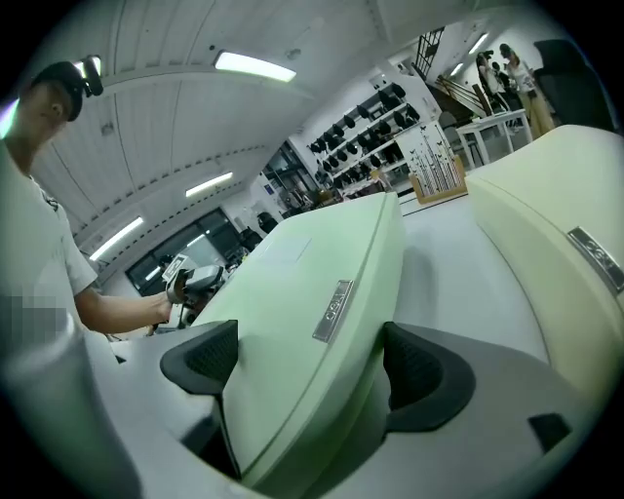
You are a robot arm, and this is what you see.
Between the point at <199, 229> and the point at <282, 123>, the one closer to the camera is the point at <282, 123>.
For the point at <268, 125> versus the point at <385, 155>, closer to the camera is the point at <385, 155>.
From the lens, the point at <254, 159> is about twelve feet away.
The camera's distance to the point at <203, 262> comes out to thirteen feet.
